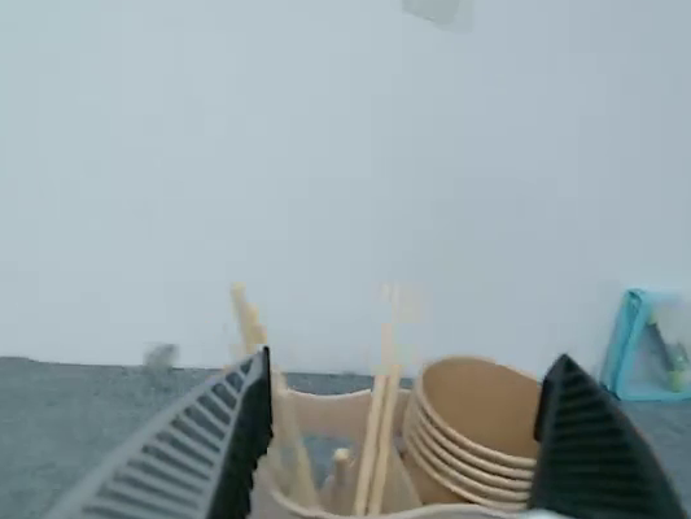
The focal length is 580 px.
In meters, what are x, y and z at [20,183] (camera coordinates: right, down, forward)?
(-0.240, -0.056, 0.426)

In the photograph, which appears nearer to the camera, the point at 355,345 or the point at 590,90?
the point at 590,90

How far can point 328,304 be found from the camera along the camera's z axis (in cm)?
53.9

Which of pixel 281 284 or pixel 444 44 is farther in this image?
pixel 281 284

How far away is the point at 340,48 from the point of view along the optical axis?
434 mm

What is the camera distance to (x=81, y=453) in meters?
0.394

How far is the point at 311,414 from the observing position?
30.8 centimetres

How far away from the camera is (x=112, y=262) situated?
1.549 feet

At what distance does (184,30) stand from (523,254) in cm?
34.8

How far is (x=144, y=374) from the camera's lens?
0.477m

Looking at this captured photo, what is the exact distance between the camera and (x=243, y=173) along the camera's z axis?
1.520 ft

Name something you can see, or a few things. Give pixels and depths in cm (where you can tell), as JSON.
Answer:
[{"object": "paper cups", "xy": [471, 431]}, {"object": "blue box", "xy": [665, 350], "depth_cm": 62.3}]

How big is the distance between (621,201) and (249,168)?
33.6cm

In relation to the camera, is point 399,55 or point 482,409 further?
point 399,55

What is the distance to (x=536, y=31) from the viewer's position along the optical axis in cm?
45.4

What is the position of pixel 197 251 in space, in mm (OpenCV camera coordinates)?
(-123, -7, 485)

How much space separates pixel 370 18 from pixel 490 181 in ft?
0.560

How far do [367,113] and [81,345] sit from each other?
0.312 m
